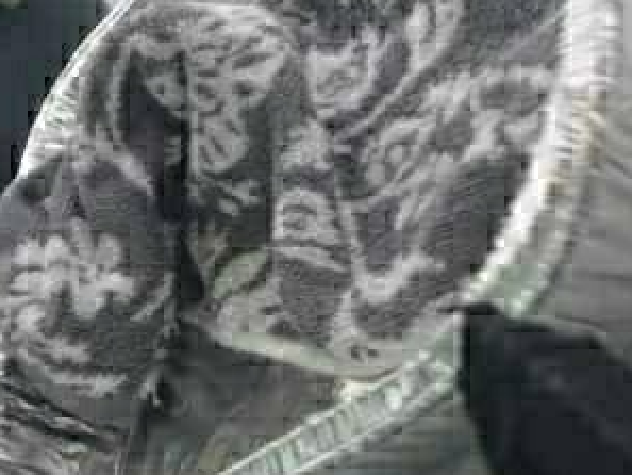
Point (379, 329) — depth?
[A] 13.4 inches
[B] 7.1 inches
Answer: A
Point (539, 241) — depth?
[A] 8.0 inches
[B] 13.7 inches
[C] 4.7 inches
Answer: A
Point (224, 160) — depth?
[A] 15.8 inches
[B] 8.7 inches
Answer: A
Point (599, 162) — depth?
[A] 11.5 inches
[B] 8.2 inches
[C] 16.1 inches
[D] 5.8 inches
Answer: B
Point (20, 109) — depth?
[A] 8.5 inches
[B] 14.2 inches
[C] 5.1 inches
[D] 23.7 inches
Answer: D
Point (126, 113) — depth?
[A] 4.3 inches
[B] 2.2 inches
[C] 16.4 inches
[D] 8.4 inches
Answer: C
